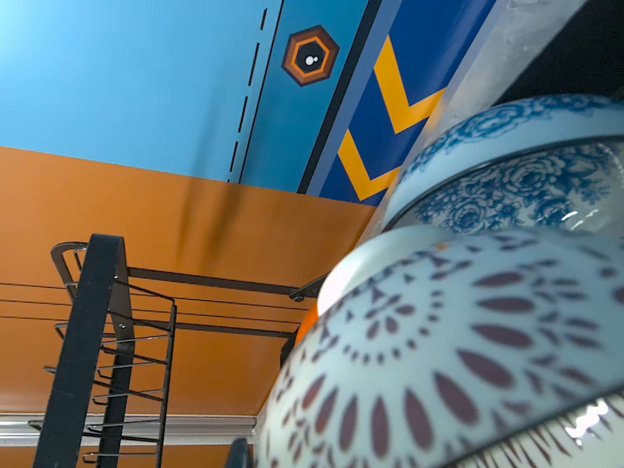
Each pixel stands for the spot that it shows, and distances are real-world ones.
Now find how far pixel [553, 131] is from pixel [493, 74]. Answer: About 0.188 metres
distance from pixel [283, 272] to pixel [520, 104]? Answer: About 0.401 metres
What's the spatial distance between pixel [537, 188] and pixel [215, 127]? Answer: About 0.259 metres
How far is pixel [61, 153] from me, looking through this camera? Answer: About 0.341 metres
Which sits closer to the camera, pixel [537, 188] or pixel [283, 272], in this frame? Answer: Pixel [537, 188]
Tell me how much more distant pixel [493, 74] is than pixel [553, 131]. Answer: About 0.164 metres
